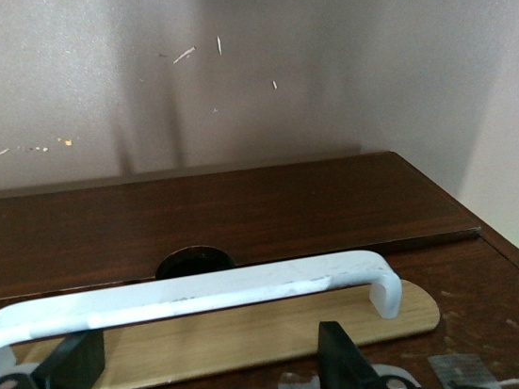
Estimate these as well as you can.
<question>Operator question: how far should I jog the arm left/right and up/down to center on the white bar handle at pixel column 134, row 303?</question>
<answer>I'd say 0.025 metres left and 0.025 metres up.</answer>
<question>What depth does the camera see the white bar handle at?</question>
<answer>Close to 0.129 metres.</answer>
